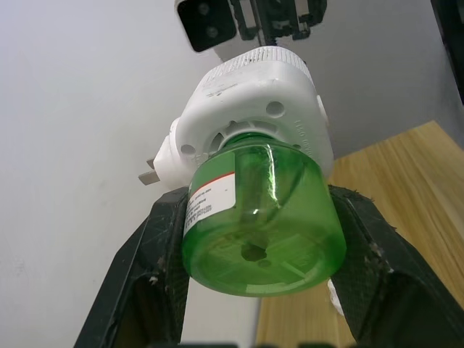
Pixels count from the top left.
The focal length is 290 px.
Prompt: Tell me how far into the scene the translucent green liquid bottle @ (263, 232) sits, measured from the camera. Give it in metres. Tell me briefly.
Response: Somewhere near 0.064 metres.

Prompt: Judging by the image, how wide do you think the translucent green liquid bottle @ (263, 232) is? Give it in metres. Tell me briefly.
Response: 0.038 metres or so.

